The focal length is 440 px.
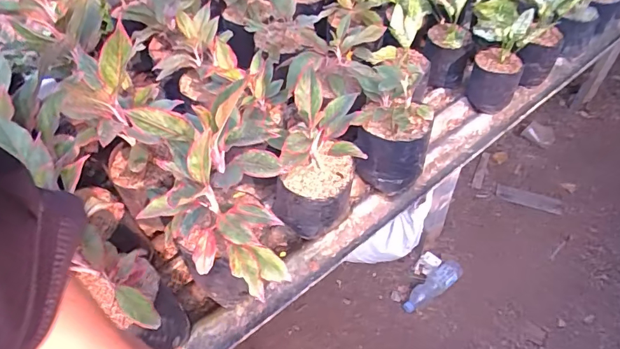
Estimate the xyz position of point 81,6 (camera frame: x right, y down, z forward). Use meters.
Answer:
(-0.437, -0.323, 0.836)

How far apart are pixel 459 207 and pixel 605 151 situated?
0.570m

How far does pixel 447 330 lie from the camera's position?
51.64 inches

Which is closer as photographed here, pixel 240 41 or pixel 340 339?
pixel 240 41

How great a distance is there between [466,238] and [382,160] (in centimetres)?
76.5

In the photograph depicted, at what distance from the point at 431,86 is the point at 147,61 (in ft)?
2.535

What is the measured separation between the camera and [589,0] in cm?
101.3

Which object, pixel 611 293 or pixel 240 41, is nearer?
pixel 240 41

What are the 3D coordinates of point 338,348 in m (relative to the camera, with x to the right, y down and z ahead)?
(0.086, 0.528, 1.328)

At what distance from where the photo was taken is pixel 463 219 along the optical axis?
5.043ft

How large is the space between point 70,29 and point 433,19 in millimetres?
816

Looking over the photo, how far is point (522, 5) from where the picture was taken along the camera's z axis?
1.016 meters

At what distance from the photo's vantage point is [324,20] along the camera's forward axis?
1.052 metres

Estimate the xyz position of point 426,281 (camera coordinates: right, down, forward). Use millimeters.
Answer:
(364, 336, 1368)

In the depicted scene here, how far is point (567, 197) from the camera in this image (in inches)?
58.98

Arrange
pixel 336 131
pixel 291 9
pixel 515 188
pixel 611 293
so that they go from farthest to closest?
pixel 515 188, pixel 611 293, pixel 291 9, pixel 336 131

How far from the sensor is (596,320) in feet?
4.156

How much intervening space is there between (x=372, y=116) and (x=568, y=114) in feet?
3.777

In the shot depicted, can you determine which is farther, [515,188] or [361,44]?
[515,188]

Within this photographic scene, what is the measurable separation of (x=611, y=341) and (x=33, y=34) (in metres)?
1.596

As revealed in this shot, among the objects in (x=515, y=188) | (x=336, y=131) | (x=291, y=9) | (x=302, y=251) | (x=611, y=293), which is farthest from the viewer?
(x=515, y=188)

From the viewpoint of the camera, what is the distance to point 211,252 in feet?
2.094

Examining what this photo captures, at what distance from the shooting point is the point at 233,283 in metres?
0.760
